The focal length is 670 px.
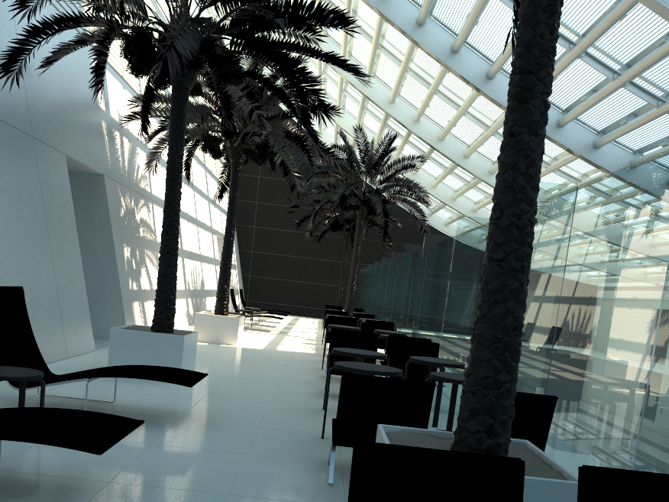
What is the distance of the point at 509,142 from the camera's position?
3.89 meters

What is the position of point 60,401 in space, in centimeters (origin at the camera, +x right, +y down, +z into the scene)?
(-289, 157, 683)

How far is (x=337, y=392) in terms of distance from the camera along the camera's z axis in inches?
380

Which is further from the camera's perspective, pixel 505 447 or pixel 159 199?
pixel 159 199

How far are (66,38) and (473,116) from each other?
1061 centimetres

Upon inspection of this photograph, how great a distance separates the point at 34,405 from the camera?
6512 millimetres

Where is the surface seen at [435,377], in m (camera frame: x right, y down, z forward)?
(0.99, 1.22, 6.38)

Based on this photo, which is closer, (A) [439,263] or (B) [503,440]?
(B) [503,440]

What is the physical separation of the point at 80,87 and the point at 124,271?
11.4ft

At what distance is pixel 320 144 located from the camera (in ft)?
36.6

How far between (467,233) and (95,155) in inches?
300

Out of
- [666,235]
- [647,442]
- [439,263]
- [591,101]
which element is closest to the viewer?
[647,442]

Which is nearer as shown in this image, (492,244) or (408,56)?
(492,244)

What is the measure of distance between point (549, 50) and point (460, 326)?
5.49 m

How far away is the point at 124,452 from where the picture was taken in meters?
5.14

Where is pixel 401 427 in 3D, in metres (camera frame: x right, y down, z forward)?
(0.44, 1.14, 4.21)

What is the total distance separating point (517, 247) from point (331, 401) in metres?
5.48

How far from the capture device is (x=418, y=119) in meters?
21.6

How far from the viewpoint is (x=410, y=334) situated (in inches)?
575

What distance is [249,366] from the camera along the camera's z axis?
11536mm

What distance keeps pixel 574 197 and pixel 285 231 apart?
28.5 m

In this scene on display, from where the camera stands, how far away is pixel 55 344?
9663 millimetres

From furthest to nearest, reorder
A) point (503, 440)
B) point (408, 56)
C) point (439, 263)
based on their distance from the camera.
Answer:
point (408, 56) → point (439, 263) → point (503, 440)
